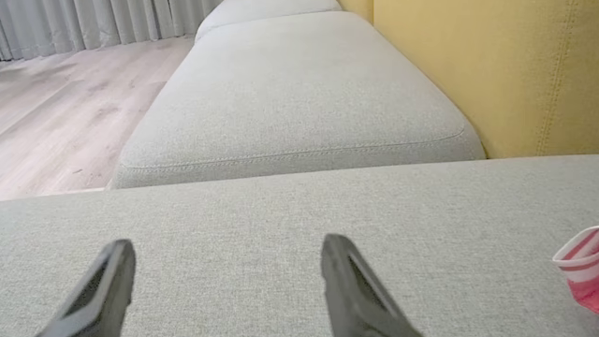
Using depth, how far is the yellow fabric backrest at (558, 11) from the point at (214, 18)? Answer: Approximately 163.5 cm.
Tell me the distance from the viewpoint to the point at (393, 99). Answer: I'd estimate 75.3 cm.
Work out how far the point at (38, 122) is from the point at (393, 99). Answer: Somewhere around 186.6 cm.
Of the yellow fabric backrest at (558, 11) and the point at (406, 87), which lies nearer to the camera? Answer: the yellow fabric backrest at (558, 11)
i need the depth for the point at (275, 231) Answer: It's 39.0 cm away.
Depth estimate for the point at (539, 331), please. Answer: Around 28.6 cm.
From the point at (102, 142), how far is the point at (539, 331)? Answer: About 169.2 cm apart.
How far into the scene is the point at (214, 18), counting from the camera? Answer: 201.2 cm from the camera.
